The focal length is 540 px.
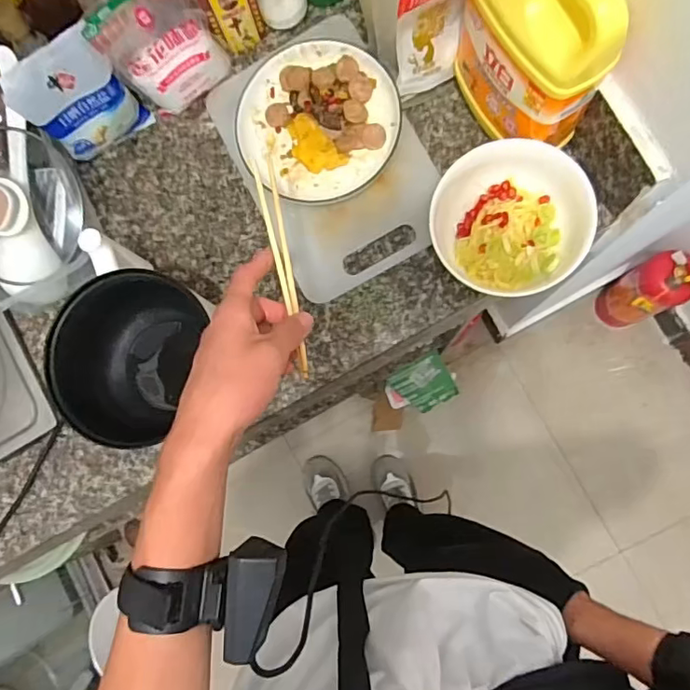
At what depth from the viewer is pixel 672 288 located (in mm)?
1115

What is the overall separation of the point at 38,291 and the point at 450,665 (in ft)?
1.90

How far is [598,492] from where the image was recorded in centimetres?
138.9

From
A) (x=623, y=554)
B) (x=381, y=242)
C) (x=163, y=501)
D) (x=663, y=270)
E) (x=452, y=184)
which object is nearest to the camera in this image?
(x=163, y=501)

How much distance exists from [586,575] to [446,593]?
3.755ft

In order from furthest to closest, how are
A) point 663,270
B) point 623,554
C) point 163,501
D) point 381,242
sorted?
point 623,554
point 663,270
point 381,242
point 163,501

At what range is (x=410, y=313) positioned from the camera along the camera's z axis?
61.9 cm

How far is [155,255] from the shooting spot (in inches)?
25.95

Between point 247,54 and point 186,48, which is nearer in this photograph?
point 186,48

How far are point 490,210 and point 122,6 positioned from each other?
42.6 centimetres

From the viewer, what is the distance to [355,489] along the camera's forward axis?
4.628ft

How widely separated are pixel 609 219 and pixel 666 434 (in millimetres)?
1010

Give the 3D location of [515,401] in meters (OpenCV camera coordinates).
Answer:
(0.470, 0.160, 1.491)

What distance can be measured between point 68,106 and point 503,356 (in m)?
1.18

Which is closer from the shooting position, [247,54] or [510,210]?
[510,210]

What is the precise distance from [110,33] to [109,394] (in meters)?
0.37

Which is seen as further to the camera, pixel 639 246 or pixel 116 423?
pixel 639 246

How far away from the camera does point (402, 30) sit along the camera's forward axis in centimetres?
54.3

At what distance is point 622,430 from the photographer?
4.605 feet

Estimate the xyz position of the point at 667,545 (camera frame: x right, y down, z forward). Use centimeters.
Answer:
(84.4, 53.0, 139.3)

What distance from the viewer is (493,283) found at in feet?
1.91

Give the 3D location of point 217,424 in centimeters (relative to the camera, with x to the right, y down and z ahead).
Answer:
(-7.7, 4.9, 32.1)

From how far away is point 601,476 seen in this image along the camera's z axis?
139.6 cm
